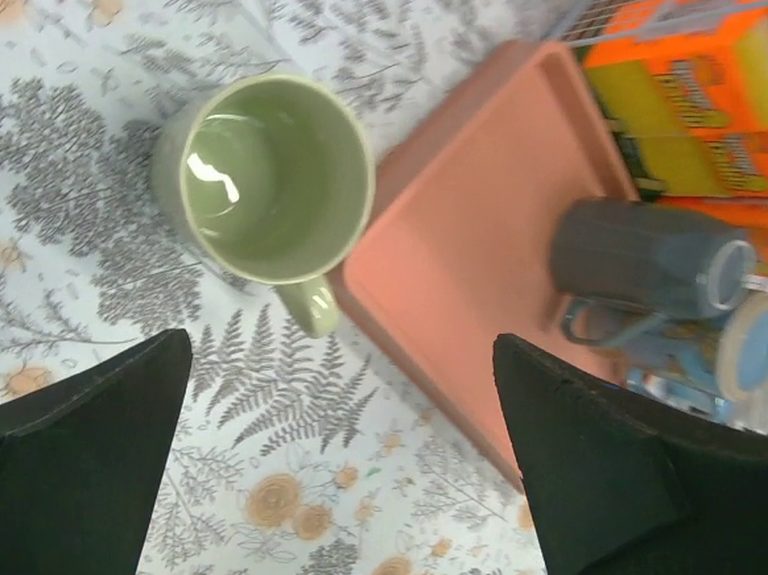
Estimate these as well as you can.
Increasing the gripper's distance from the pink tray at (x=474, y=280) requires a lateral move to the left.
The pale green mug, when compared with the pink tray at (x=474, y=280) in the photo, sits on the left.
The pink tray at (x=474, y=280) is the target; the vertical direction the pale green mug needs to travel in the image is down.
